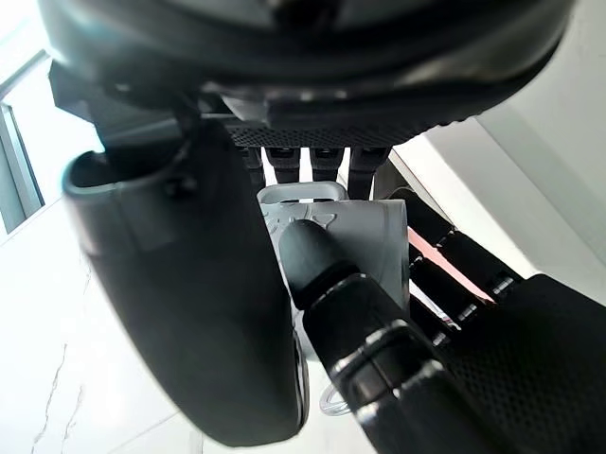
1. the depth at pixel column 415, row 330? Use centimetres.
6.3 cm
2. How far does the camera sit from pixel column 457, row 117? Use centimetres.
6.1 cm
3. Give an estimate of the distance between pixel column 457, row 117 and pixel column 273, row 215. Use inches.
3.0 in
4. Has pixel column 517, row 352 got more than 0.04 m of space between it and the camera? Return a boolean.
True
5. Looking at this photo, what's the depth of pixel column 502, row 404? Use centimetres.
8.3 cm
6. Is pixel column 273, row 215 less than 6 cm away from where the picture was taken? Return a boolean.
False
